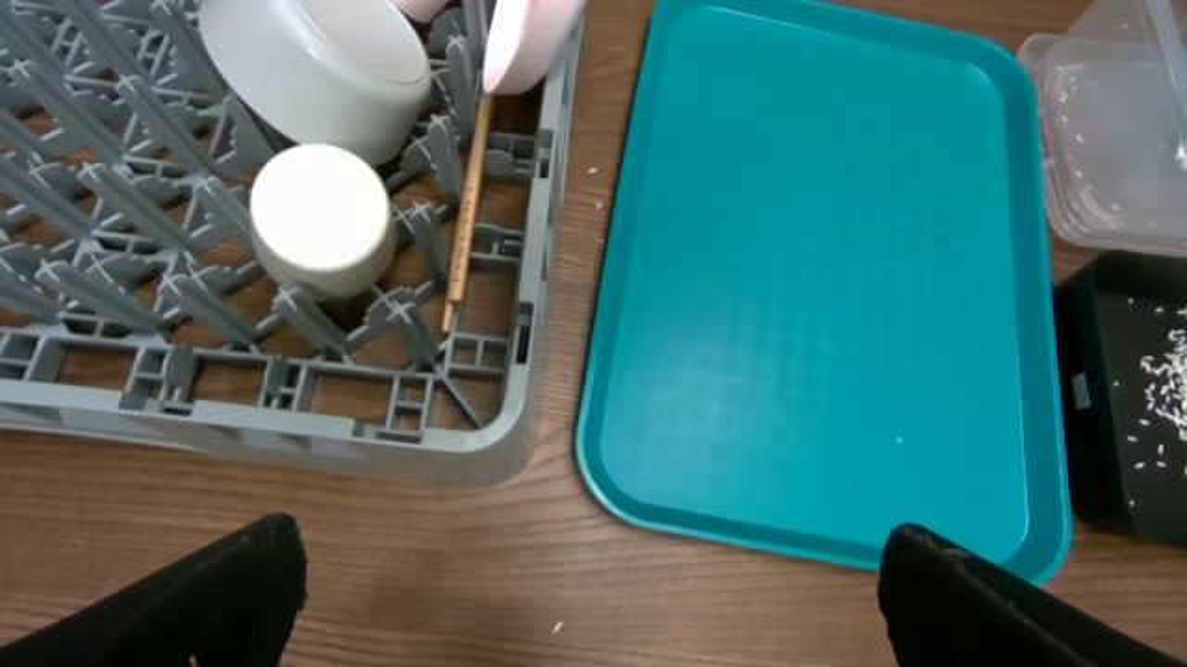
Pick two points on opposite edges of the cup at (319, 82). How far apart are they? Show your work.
Actual size: about 9.8 cm
Opposite edges: (229, 82), (431, 82)
Size in pixels = 431 - 229 = 202 px
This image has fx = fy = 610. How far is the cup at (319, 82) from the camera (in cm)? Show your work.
Depth = focal length * actual size / size in pixels = 610 * 9.8 / 202 = 29.6 cm
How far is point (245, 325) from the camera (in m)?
0.325
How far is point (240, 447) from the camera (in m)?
0.292
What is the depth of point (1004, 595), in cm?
7.0
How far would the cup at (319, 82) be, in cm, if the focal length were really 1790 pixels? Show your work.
Depth = focal length * actual size / size in pixels = 1790 * 9.8 / 202 = 86.8 cm
